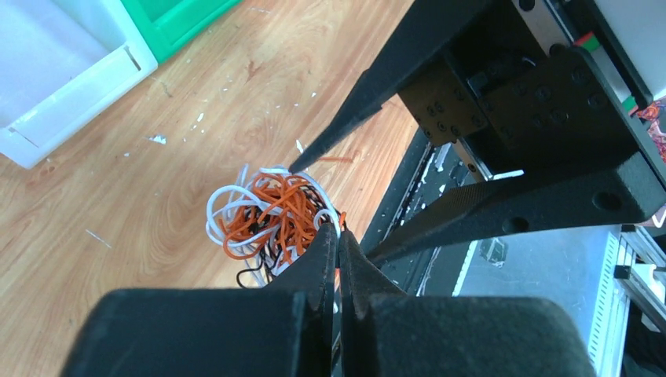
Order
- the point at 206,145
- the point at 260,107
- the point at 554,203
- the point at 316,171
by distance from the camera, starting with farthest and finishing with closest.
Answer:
the point at 316,171 > the point at 260,107 > the point at 206,145 > the point at 554,203

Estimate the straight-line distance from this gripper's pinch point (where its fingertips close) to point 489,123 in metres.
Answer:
0.084

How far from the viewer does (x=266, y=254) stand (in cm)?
18.6

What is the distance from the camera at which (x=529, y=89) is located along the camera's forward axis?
12.5 centimetres

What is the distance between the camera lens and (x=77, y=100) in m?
0.235

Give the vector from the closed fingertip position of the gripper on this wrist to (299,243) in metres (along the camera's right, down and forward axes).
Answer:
(-0.020, 0.008, 0.028)

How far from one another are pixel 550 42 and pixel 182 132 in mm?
287

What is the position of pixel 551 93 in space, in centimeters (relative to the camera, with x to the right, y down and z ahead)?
(7.5, -3.5, 11.9)

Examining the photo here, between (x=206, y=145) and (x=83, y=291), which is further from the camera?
(x=206, y=145)

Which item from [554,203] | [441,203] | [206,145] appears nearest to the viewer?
[554,203]

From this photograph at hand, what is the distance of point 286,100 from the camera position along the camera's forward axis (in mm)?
361

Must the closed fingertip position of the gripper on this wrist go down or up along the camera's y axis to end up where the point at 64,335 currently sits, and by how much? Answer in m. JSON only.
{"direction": "down", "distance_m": 0.088}

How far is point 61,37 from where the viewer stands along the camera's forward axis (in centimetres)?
26.7

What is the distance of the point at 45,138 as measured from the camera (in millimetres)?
227

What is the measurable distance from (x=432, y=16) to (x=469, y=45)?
3.2 centimetres

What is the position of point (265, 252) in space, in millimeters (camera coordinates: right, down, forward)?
(-40, 33, 186)

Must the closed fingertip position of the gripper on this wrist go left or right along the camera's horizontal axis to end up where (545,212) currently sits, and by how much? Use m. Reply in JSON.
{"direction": "right", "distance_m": 0.079}

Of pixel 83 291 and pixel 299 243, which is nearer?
pixel 299 243

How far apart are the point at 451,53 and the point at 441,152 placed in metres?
0.336

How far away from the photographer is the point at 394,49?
0.133 metres

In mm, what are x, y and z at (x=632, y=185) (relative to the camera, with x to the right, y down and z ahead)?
(93, -2, 106)

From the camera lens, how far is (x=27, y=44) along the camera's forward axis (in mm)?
256

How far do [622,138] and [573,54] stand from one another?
3.2 cm

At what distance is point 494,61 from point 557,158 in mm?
47

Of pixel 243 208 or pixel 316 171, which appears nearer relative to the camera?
pixel 243 208

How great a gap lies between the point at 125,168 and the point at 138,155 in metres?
0.015

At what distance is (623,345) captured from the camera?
26.14 inches
